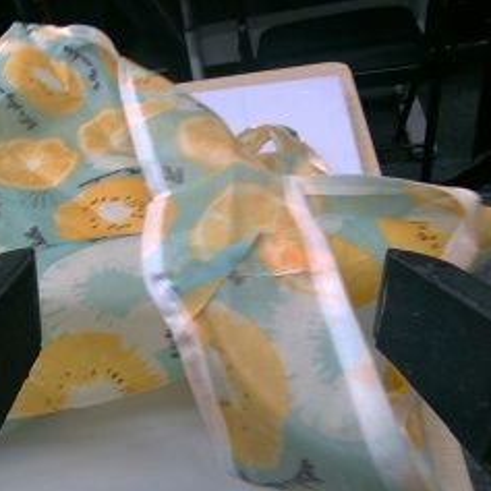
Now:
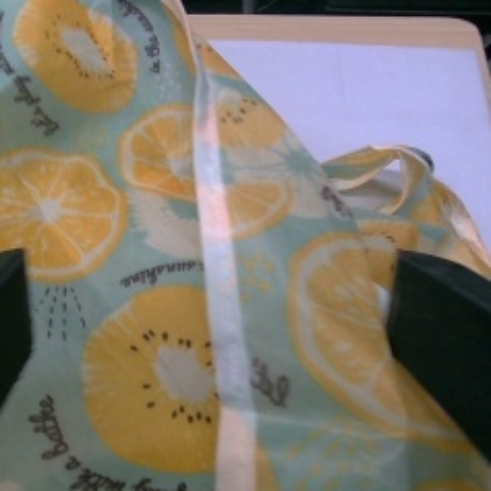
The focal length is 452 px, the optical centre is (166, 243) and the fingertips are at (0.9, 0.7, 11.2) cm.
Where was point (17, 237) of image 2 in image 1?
[14, 175]
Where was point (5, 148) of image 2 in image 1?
[3, 136]
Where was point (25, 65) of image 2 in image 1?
[12, 87]
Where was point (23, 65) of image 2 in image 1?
[10, 87]
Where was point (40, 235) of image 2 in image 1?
[28, 175]
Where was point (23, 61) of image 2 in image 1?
[10, 85]
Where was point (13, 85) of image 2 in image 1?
[5, 98]
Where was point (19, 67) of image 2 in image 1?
[8, 89]
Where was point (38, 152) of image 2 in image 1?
[24, 139]
